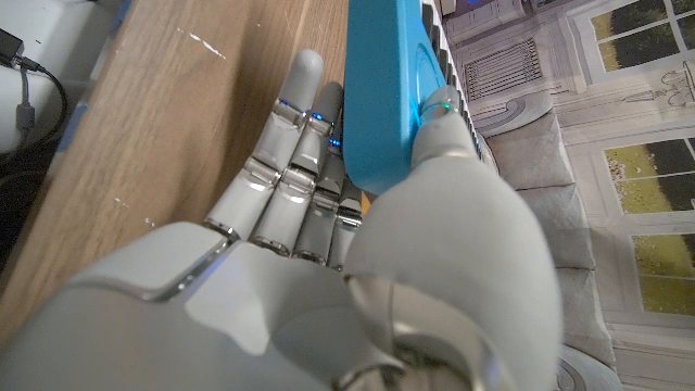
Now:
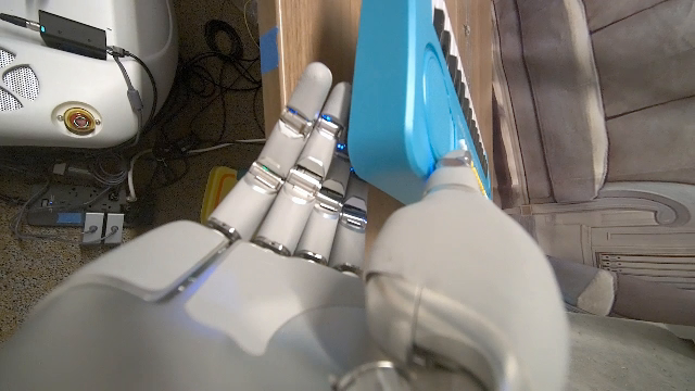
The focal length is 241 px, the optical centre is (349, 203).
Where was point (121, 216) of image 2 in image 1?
out of view
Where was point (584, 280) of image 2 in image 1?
out of view
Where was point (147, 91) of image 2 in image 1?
[49, 113]
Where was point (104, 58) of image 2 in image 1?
[10, 65]
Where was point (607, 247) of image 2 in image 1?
out of view
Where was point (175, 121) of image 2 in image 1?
hidden
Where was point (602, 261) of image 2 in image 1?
out of view
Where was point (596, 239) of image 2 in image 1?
out of view
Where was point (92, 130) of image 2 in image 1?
out of view
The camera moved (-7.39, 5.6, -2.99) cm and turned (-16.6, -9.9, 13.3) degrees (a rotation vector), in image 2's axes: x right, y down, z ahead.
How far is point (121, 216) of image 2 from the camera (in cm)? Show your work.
In image 1: out of view, so can't triangulate
Estimated depth ≈ 70.2 cm
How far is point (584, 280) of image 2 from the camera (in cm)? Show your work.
In image 1: out of view, so can't triangulate
Estimated depth ≈ 55.5 cm
